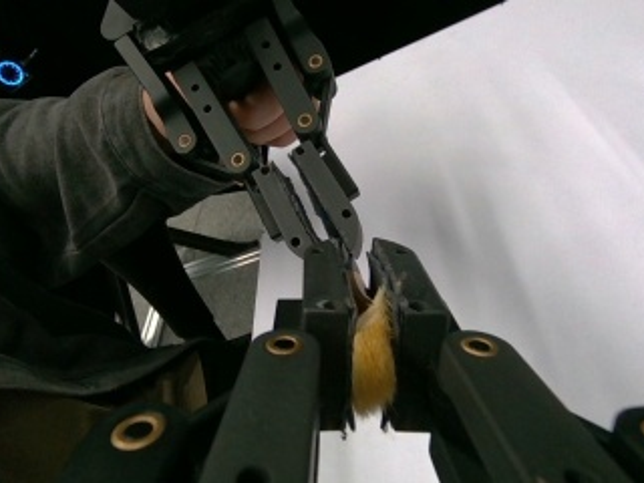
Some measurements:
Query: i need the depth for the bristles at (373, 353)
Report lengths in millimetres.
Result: 80 mm.
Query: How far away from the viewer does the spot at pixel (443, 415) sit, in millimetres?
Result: 72 mm.
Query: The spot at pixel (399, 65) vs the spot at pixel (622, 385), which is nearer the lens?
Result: The spot at pixel (622, 385).
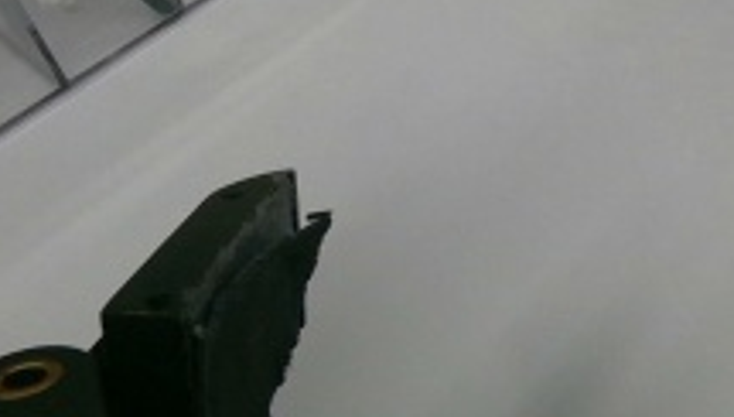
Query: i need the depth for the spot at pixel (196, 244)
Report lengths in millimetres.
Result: 83 mm.
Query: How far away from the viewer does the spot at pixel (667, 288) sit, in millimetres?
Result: 179 mm.
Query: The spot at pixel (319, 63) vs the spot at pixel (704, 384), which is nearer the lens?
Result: The spot at pixel (704, 384).
